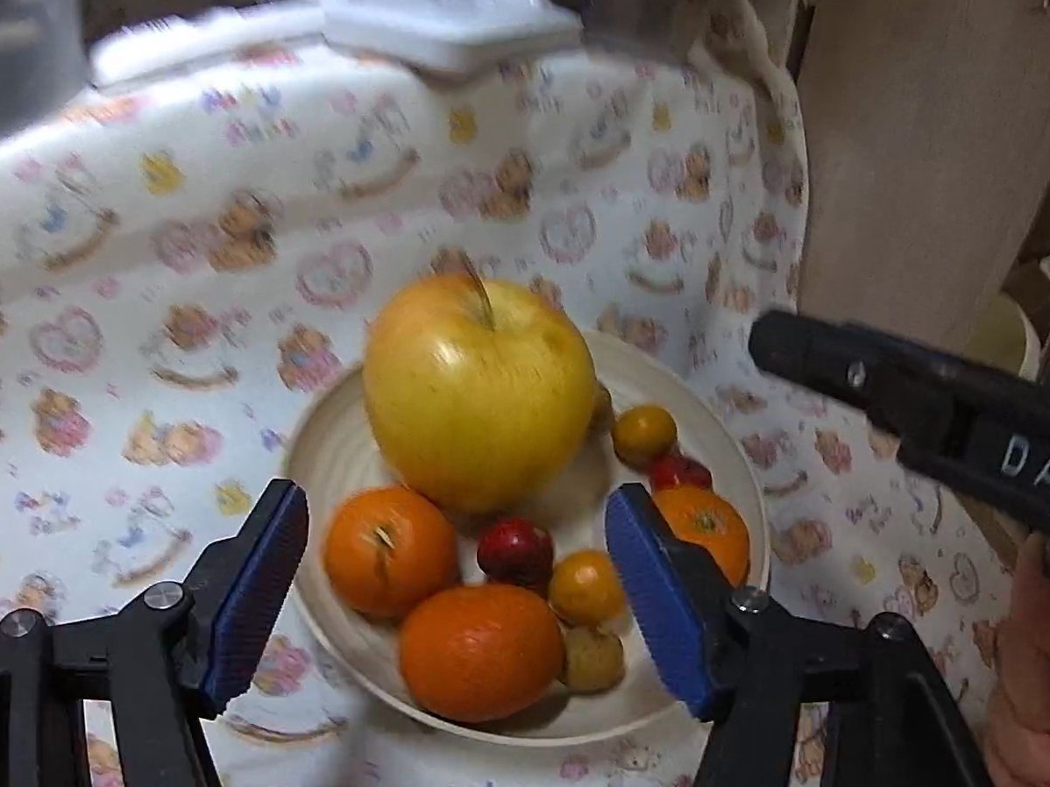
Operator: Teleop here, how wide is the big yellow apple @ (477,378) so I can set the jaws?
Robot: I'd put it at 0.084 meters.
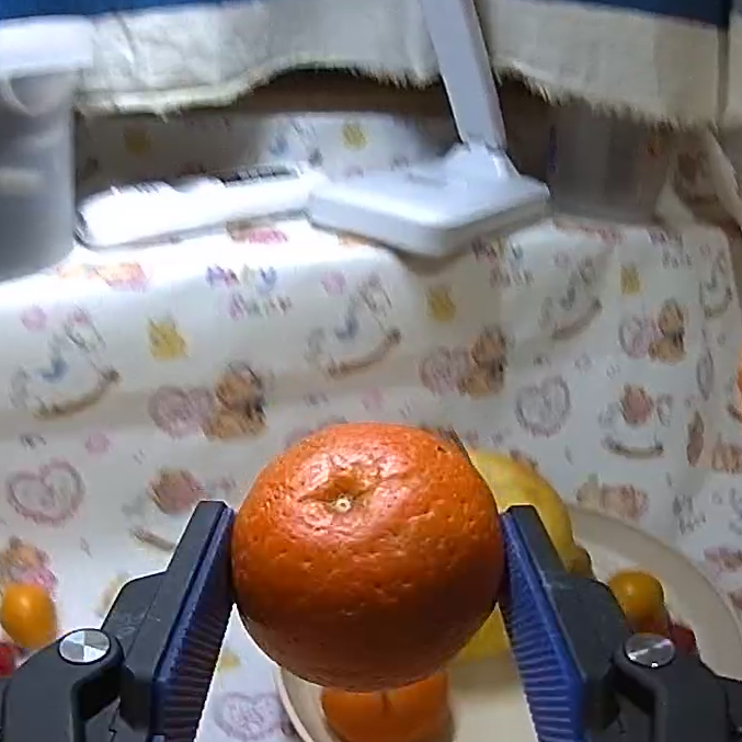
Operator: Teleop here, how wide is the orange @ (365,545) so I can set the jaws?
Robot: I'd put it at 0.045 meters.
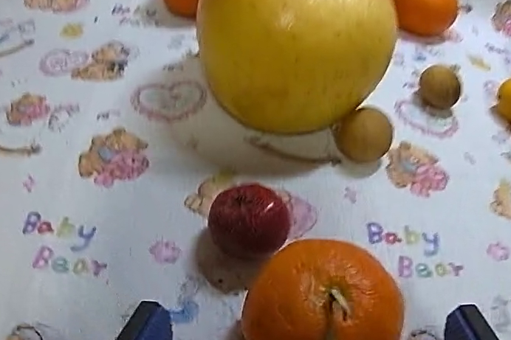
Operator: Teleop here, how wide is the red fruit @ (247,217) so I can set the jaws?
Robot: I'd put it at 0.027 meters.
